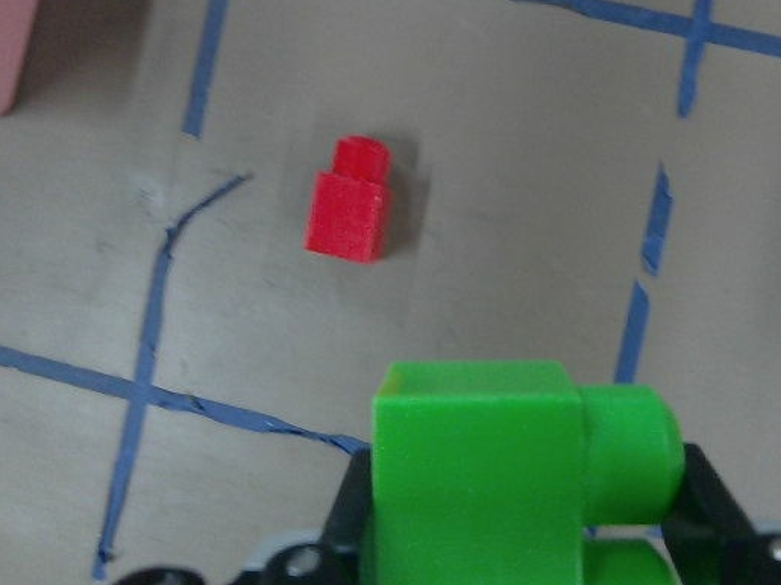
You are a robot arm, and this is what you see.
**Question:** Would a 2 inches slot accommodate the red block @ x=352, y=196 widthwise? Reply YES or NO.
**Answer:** YES

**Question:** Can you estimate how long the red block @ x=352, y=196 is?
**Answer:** 2.3 inches

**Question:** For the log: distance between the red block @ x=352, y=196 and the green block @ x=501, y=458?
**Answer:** 8.4 inches

